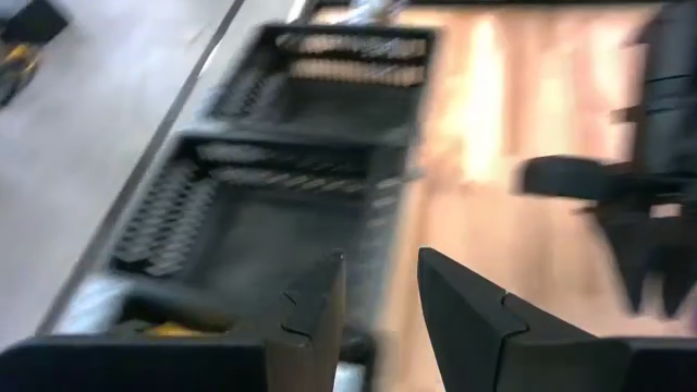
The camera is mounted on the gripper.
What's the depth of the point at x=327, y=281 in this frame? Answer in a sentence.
From the lens, the point at x=327, y=281 is about 8.1 cm away.
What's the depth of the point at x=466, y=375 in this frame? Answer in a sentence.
From the lens, the point at x=466, y=375 is about 7.4 cm away.
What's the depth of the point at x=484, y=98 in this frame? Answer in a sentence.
From the lens, the point at x=484, y=98 is about 46.3 cm away.
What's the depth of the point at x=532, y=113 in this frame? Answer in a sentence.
From the lens, the point at x=532, y=113 is about 43.8 cm away.
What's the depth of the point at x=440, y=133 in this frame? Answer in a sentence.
From the lens, the point at x=440, y=133 is about 44.7 cm away.
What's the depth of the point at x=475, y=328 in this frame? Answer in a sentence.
From the lens, the point at x=475, y=328 is about 7.0 cm away.
